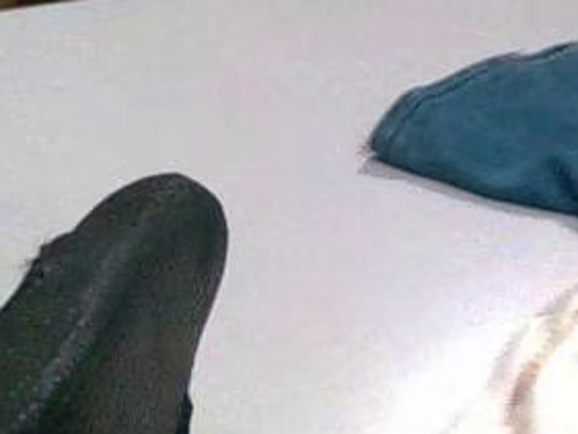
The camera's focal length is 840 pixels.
The depth of the spot at (535, 114) is 37.2cm.
The depth at the spot at (437, 301) is 29.1cm.
The camera is separated from the spot at (428, 200) by 34.6cm.
The distance between the lens and the spot at (46, 299) is 7.3cm.
Between the spot at (482, 317) and the spot at (151, 346), the one more in the foreground is the spot at (151, 346).
The spot at (46, 299) and the spot at (535, 114) sit about 33.1cm from each other.
The spot at (136, 422) sits 7.8cm from the camera.
